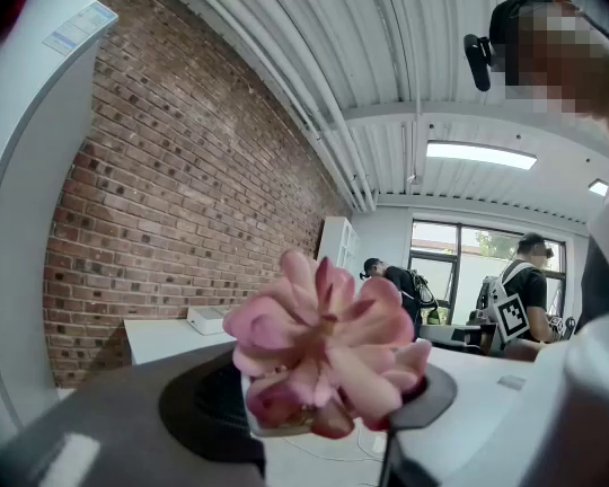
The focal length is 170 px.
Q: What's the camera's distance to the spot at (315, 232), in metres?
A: Roughly 2.07 m
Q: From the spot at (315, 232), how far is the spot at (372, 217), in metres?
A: Roughly 1.66 m
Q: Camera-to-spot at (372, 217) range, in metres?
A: Roughly 3.15 m
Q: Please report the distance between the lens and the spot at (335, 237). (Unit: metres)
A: Roughly 2.00 m
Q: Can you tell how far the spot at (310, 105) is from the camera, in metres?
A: Roughly 1.25 m
